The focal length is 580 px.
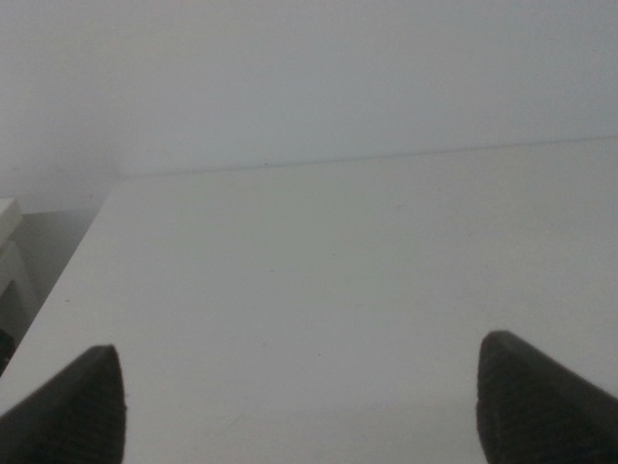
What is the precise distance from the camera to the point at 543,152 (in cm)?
60.9

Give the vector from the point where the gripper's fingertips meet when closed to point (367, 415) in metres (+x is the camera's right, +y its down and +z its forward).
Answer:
(0.032, 0.067, 0.196)

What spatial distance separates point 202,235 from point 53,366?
0.590 feet

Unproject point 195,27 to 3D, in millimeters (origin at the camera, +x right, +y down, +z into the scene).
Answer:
(-110, -197, 562)

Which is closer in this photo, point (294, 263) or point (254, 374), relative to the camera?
point (254, 374)

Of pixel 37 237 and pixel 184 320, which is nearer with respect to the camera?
pixel 184 320

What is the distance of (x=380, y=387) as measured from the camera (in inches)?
13.10

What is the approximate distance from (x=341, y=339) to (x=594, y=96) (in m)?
0.41

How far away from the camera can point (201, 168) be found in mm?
632

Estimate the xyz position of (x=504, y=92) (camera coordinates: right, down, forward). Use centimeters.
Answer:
(19.8, -14.2, 60.3)

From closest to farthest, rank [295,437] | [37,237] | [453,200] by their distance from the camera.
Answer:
1. [295,437]
2. [453,200]
3. [37,237]

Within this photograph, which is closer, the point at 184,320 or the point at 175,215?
the point at 184,320

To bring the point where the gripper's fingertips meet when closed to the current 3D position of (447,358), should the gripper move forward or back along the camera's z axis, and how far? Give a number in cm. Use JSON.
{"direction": "forward", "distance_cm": 23.0}

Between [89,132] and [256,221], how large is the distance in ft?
0.73

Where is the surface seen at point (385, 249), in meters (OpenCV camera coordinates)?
(0.061, 0.014, 0.464)

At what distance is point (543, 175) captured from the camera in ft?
1.84

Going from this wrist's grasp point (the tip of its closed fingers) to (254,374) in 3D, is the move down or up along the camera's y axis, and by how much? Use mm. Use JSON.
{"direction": "down", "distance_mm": 54}

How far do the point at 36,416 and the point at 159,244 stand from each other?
42.4 cm

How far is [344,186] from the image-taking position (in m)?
0.58

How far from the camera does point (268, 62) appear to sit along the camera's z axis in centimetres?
57.9

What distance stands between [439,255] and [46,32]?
42.6cm

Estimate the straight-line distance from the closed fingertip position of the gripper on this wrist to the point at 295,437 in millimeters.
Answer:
201

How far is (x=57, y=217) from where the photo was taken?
25.74 inches

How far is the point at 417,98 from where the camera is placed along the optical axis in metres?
0.60

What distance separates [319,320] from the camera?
39.0 centimetres

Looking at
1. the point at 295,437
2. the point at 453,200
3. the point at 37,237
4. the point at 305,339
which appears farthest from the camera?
the point at 37,237

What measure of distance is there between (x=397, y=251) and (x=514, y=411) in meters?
0.36
